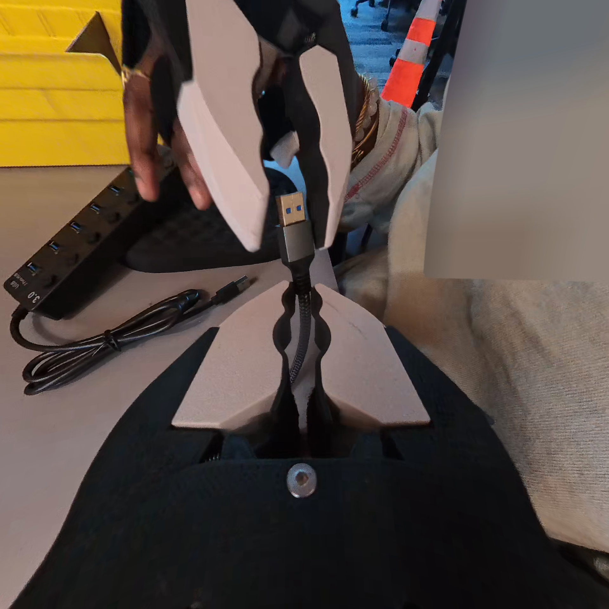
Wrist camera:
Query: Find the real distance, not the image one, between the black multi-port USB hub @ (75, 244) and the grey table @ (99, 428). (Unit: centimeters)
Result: about 14.2 centimeters
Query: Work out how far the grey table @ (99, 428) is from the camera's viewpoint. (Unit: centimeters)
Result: about 17.4 centimeters
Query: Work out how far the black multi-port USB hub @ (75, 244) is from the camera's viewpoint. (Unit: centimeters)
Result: about 20.3 centimeters
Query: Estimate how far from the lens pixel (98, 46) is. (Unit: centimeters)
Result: about 31.2 centimeters
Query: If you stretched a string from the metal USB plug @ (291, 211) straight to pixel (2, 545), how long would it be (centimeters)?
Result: about 24.4 centimeters
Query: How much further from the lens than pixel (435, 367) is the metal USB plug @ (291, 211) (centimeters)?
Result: about 3.6 centimeters
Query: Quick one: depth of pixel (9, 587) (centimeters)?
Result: about 13.6 centimeters
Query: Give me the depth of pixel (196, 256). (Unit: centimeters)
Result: about 22.7 centimeters
